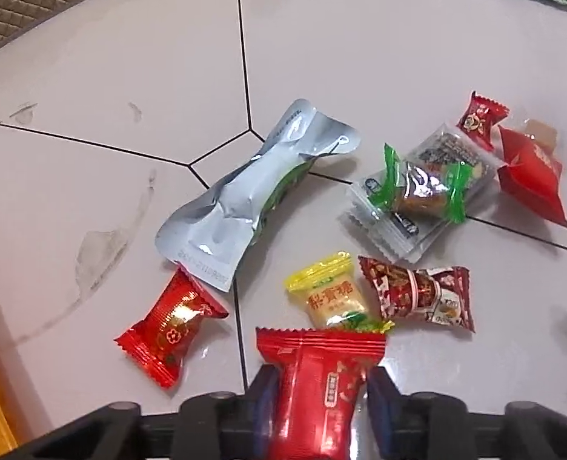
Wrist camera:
Estimate the camera's range to point column 373, row 19. (Unit: cm)
The camera is 34.9 cm from point column 373, row 19.
Hey, which is nearer the camera, point column 185, row 109 or point column 328, row 126?
Going with point column 328, row 126.
Report the depth value at point column 443, row 71. (Unit: cm)
About 30.1 cm from the camera.
Where along the depth axis is point column 449, row 299, counting from the camera (cm)?
Approximately 18.3 cm.
Could you check if point column 258, row 44 is closer to the camera than 20 cm?
no
Say the depth of point column 45, row 85. (Unit: cm)
34.0 cm, roughly.
Measure how far point column 449, row 299 and point column 373, row 19 are from each other. (Unit: cm)
26.8 cm or so.
